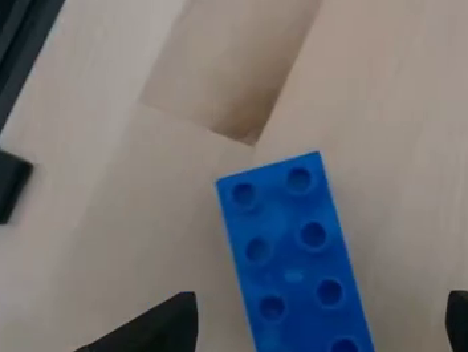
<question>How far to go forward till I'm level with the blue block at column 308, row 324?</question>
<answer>1.0 centimetres or so.</answer>
